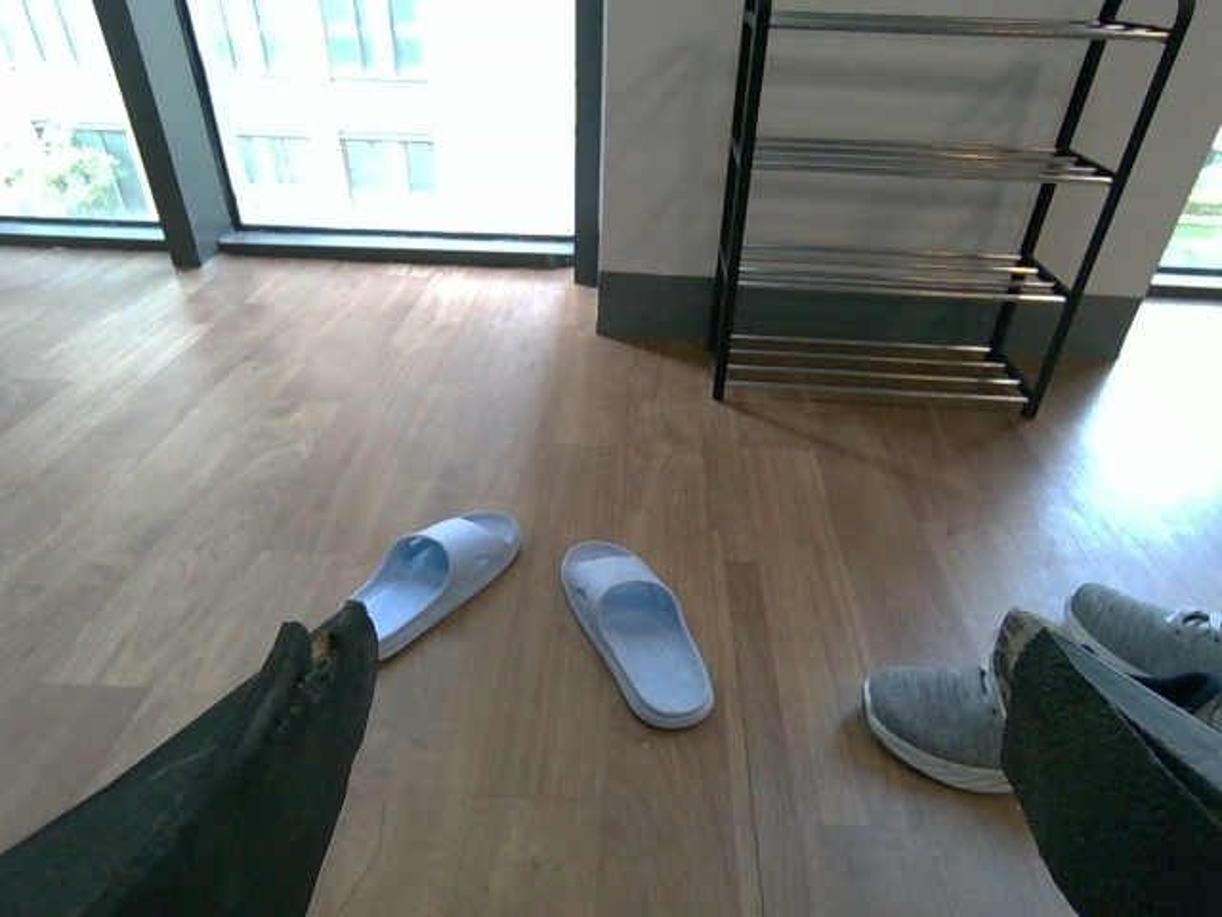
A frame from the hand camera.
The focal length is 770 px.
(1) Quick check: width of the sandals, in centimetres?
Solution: Roughly 9.1 centimeters.
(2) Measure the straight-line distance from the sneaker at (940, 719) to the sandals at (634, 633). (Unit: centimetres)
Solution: Around 27.8 centimeters.
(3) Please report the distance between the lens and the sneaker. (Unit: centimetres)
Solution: Estimated at 64.4 centimeters.
